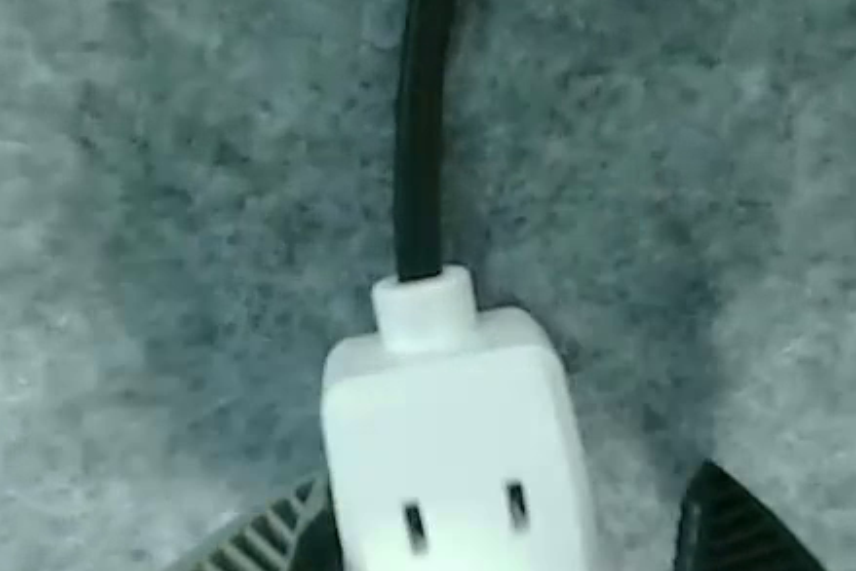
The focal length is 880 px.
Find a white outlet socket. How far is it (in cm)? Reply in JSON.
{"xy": [465, 536], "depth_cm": 10.1}
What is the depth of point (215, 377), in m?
0.11
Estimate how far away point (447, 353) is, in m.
0.10
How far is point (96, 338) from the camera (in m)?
0.11
